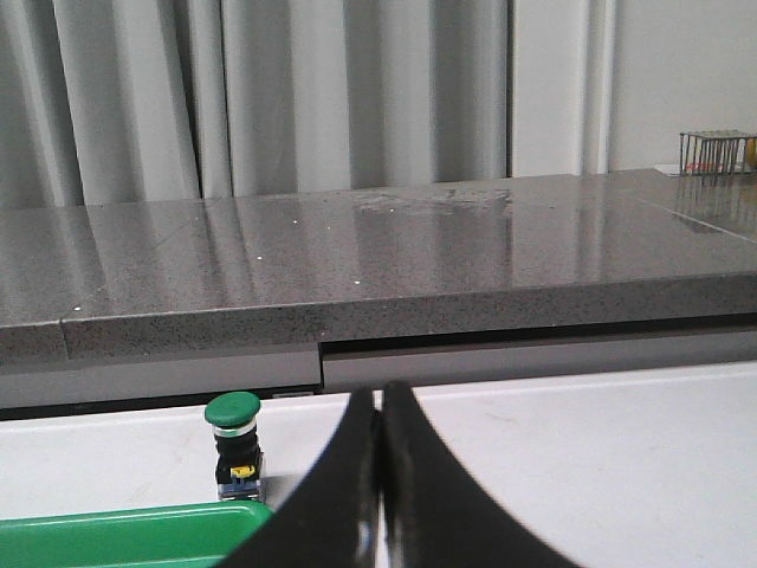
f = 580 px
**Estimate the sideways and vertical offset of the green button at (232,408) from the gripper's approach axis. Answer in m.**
left 0.102 / down 0.158

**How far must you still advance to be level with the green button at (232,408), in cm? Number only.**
24.2

